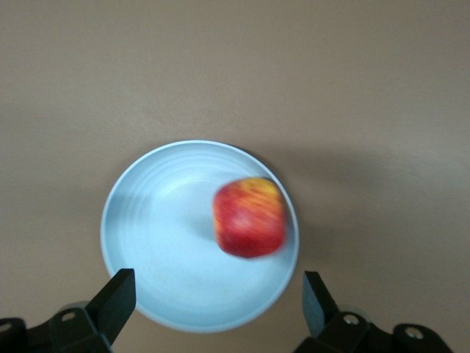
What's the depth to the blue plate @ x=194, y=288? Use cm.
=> ~30.9 cm
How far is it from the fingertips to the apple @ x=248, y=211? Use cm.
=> ~9.2 cm
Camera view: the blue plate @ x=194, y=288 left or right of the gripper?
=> left
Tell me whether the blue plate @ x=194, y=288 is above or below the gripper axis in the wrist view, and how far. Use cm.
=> down 6.9 cm
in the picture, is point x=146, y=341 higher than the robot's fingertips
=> no
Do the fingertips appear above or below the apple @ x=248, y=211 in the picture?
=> below
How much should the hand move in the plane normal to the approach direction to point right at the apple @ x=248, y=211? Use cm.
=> right 2.0 cm and up 2.7 cm
